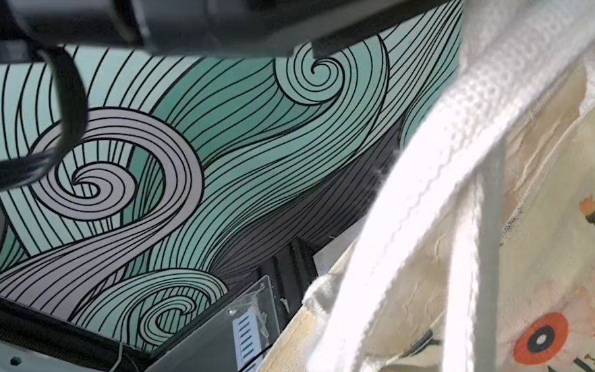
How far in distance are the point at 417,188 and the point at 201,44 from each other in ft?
0.140

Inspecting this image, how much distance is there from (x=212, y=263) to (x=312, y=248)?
0.142m

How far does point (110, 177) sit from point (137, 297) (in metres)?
0.190

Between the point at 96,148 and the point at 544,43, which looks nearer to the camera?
the point at 544,43

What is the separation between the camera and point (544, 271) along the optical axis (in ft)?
0.581

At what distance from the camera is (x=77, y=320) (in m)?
0.761

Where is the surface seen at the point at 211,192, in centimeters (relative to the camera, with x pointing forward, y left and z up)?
(68.6, 10.3, -0.7)

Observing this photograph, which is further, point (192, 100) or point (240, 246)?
point (240, 246)

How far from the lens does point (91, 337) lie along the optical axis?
78.0 centimetres

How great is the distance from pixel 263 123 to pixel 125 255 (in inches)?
9.85

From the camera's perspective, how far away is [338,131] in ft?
2.181

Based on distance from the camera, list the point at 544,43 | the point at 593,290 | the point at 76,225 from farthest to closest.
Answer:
1. the point at 76,225
2. the point at 593,290
3. the point at 544,43

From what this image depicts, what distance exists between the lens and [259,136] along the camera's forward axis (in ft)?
2.134

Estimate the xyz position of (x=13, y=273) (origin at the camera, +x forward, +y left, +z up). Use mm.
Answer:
(701, 319, -97)

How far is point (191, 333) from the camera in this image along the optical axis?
0.795 m

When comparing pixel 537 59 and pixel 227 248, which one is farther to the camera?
pixel 227 248

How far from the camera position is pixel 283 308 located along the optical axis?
69.0cm

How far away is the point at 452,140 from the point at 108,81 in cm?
55.7

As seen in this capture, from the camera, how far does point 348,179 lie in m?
0.712

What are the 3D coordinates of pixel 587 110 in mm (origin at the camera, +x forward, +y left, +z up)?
(160, -116, 29)

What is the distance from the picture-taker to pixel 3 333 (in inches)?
27.61

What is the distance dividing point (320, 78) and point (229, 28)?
550 mm

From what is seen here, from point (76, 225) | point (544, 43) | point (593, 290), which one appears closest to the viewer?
point (544, 43)
